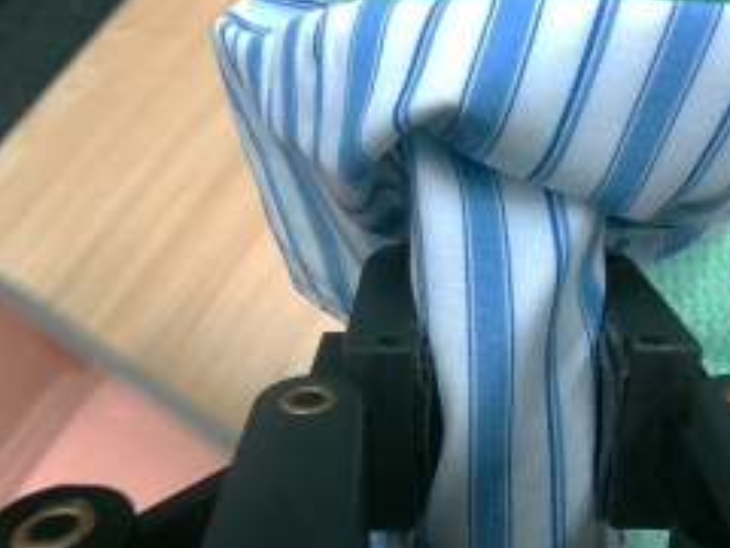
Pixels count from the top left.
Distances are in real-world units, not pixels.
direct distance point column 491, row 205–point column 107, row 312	29 cm
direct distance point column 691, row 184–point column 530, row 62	3 cm
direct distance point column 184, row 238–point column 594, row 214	29 cm
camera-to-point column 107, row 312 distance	34 cm
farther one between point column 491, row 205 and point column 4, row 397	point column 4, row 397
